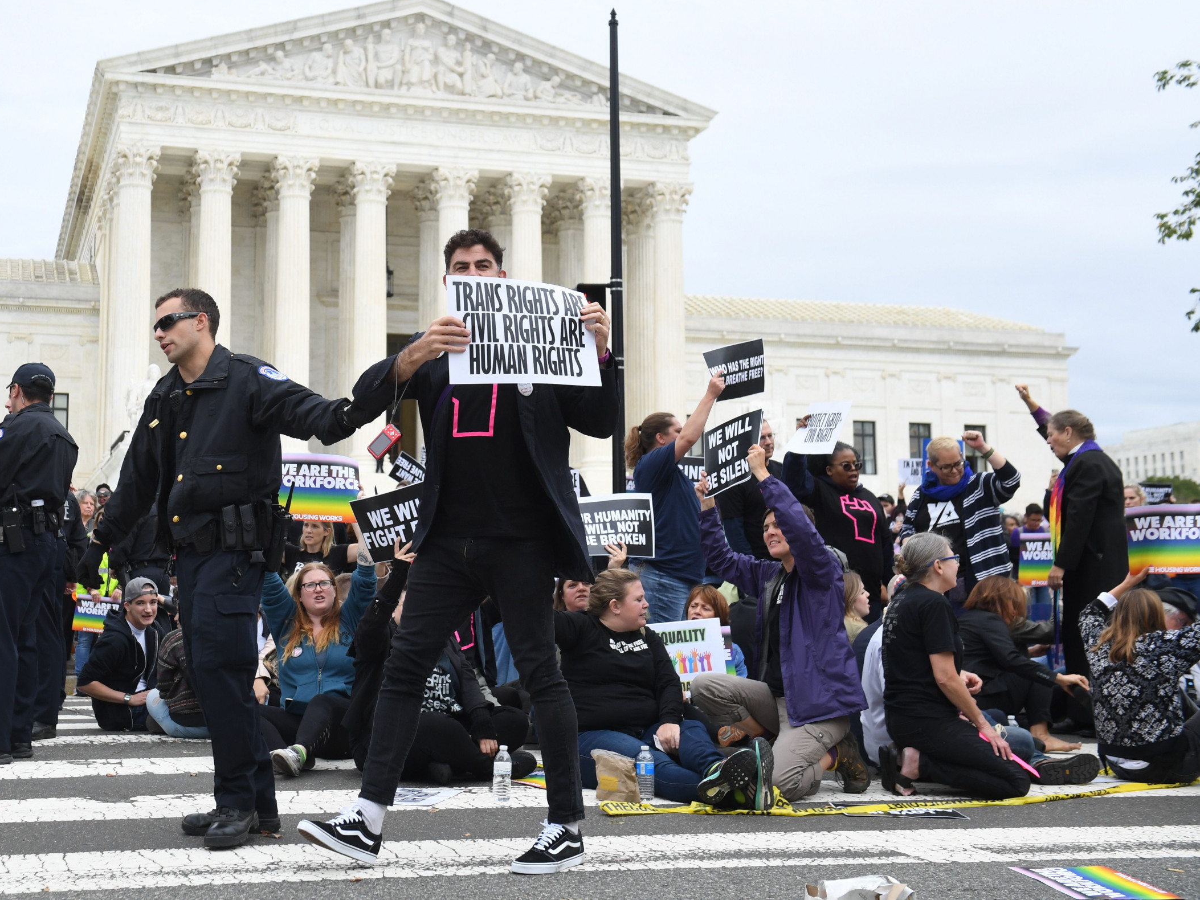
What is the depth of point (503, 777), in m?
7.098
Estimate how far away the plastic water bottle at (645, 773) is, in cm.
734.4
